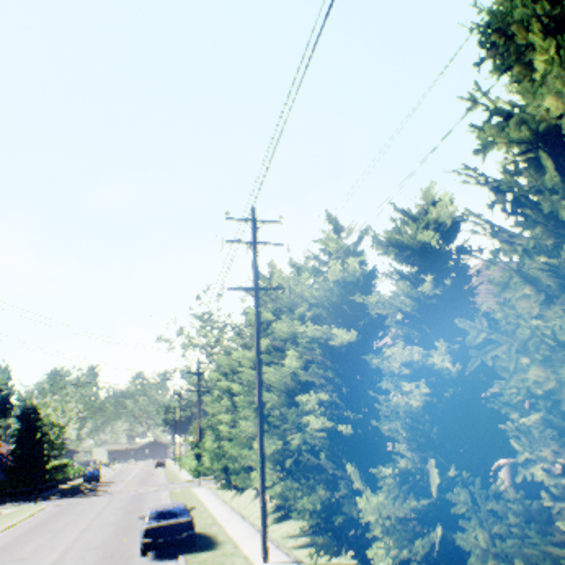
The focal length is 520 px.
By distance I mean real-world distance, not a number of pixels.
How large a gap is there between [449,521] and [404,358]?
3.23m

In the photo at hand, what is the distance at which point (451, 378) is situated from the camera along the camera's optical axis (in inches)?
376

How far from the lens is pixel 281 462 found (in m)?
19.6

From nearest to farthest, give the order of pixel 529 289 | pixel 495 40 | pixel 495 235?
pixel 529 289 → pixel 495 235 → pixel 495 40

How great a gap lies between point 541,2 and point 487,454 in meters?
7.89

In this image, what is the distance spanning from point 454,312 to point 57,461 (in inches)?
2836

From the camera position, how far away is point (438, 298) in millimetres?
10859

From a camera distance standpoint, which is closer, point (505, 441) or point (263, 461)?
point (505, 441)

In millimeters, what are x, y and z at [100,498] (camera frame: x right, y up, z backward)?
(-14986, -18602, -47013)

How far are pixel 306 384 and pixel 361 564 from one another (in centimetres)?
844

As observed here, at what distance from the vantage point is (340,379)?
15.4 metres

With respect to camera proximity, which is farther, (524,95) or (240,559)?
(240,559)

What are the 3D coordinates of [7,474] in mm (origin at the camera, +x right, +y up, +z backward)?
(-28210, -20512, -60146)

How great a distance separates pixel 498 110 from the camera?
694 centimetres

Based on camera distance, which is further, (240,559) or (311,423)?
(240,559)

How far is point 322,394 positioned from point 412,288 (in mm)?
5769

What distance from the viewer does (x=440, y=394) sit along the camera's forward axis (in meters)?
9.61

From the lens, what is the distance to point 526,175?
668 cm

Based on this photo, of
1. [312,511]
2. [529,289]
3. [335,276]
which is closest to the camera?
[529,289]

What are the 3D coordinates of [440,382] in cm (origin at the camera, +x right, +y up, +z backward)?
(310, -197, -973)

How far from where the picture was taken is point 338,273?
53.6 ft

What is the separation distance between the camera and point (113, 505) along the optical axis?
133 feet

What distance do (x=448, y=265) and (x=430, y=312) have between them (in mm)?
1084
